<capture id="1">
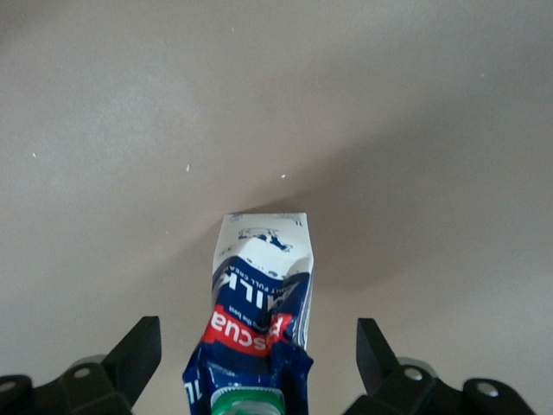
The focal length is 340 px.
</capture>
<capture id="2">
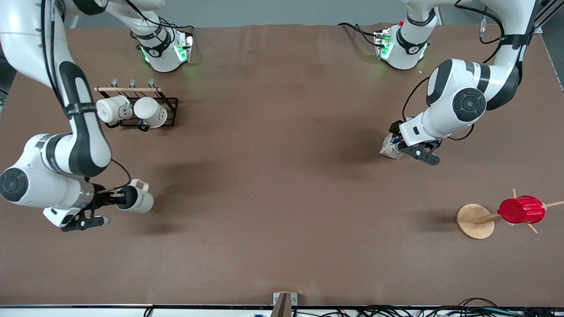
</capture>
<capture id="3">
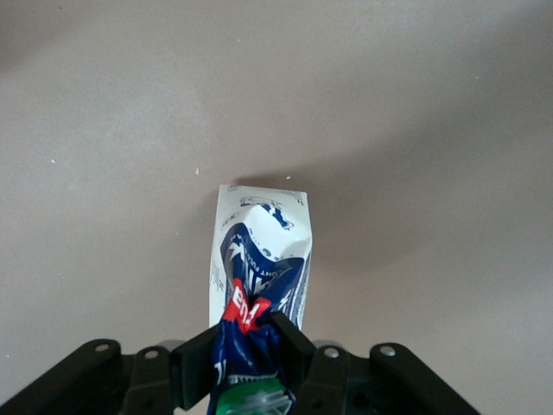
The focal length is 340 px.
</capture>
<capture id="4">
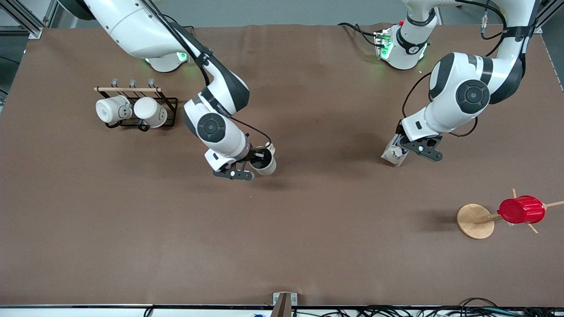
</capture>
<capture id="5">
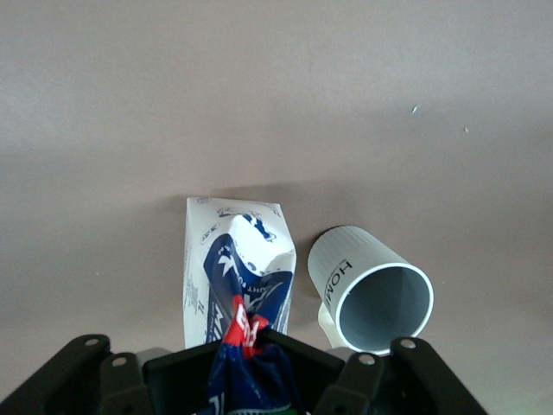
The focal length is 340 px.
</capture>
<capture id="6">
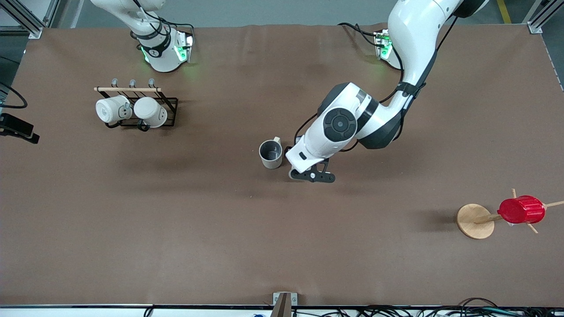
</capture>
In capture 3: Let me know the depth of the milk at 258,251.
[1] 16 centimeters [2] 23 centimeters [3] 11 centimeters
[1]
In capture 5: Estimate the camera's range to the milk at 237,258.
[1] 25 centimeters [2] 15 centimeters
[2]
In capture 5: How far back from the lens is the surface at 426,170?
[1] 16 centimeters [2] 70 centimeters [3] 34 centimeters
[3]
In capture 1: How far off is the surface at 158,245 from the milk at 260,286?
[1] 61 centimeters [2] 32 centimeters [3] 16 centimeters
[3]
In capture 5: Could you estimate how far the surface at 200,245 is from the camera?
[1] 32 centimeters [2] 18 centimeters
[2]
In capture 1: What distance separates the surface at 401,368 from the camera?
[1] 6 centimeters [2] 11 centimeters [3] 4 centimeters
[2]
